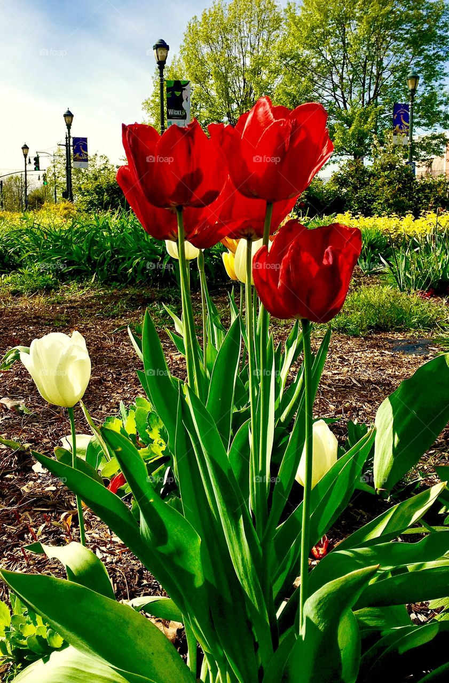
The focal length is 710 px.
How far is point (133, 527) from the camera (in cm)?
61.2
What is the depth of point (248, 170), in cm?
58.1
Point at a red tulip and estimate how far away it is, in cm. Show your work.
Location: (277, 149)
Edge pixels: (230, 172), (324, 126)
Size in pixels = sqrt((324 - 230)^2 + (172 - 126)^2) = 105 px
Real size: about 8.6 cm
Depth = focal length * real size / size in pixels = 710 * 8.6 / 105 = 58.2 cm
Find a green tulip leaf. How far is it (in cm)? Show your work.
Location: (162, 528)
Edge pixels: (110, 429), (205, 612)
Size in pixels = sqrt((205 - 110)^2 + (612 - 429)^2) = 206 px
Real size: about 17.5 cm
Depth = focal length * real size / size in pixels = 710 * 17.5 / 206 = 60.3 cm
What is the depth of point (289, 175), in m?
0.580
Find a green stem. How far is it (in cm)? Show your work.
Location: (307, 478)
Edge pixels: (302, 634), (307, 322)
Size in pixels = sqrt((307 - 302)^2 + (634 - 322)^2) = 312 px
Real size: about 25.0 cm
Depth = focal length * real size / size in pixels = 710 * 25.0 / 312 = 56.9 cm
